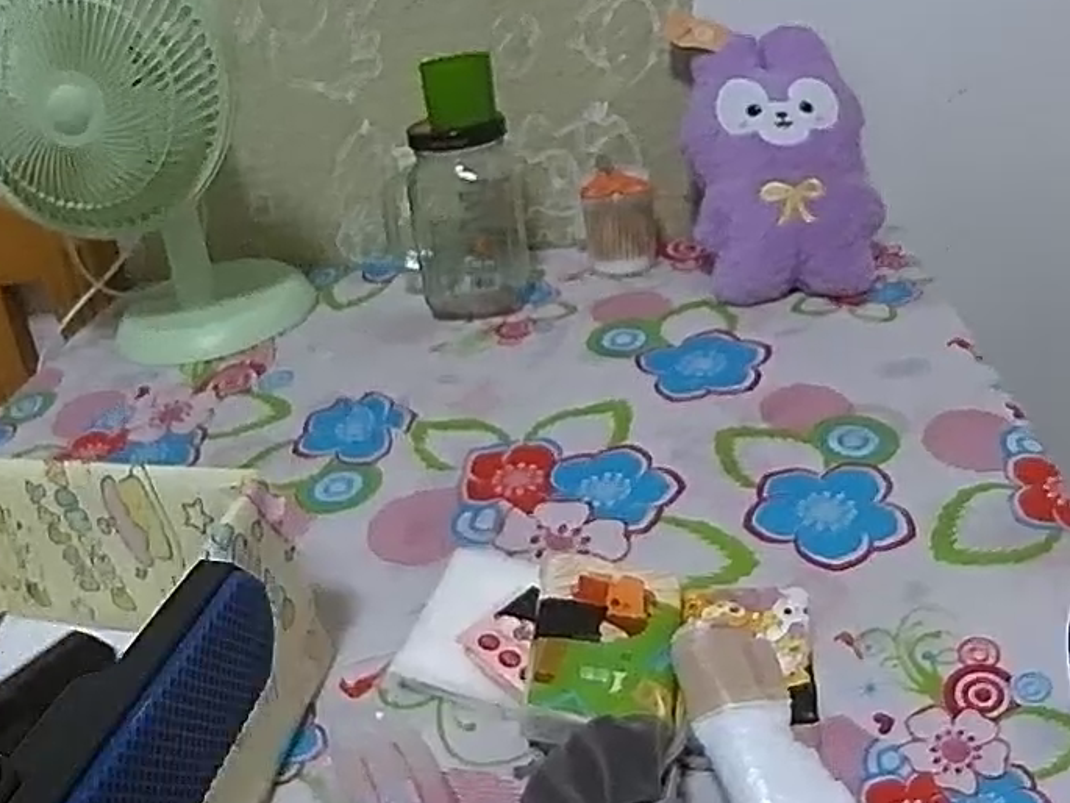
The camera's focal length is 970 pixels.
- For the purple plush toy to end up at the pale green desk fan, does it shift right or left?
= left
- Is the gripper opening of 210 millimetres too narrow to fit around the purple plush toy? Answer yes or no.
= No
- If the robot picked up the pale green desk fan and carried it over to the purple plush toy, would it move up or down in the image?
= down
